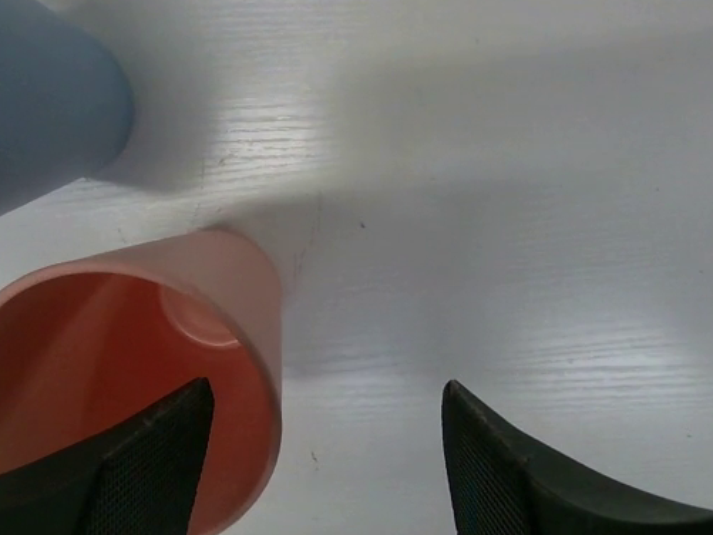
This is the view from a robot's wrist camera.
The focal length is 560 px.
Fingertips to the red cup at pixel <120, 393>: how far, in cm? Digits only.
10.3
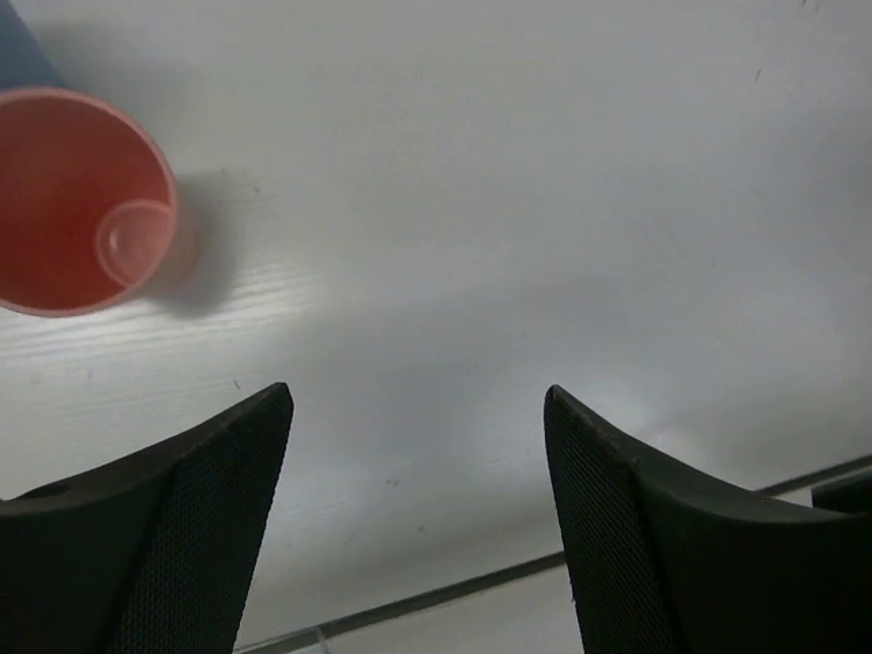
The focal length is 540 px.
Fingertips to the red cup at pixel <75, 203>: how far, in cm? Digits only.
24.1
